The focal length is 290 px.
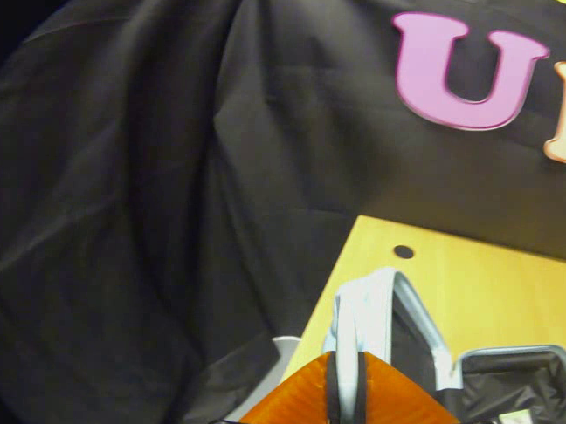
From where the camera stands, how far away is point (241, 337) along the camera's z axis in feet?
2.916

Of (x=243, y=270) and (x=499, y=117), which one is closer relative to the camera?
(x=499, y=117)

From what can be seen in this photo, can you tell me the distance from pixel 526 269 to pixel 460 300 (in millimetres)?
277

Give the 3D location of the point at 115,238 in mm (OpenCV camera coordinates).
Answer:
(-334, 45, 478)

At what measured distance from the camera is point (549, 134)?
39.5 centimetres

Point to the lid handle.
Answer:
(343, 333)

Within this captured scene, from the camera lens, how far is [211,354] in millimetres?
780

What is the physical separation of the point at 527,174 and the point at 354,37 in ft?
1.793

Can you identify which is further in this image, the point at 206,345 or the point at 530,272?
the point at 206,345

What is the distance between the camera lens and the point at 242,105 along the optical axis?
671 millimetres

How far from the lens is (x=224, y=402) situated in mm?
734

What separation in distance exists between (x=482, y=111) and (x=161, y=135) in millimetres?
677

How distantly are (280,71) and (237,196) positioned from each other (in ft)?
1.329

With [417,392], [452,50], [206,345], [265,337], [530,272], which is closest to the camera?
[417,392]

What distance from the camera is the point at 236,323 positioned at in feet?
2.856

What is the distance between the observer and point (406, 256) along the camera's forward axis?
620mm

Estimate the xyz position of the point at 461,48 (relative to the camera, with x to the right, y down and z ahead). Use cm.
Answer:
(33.0, -41.0, 39.9)

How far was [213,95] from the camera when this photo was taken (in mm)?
631
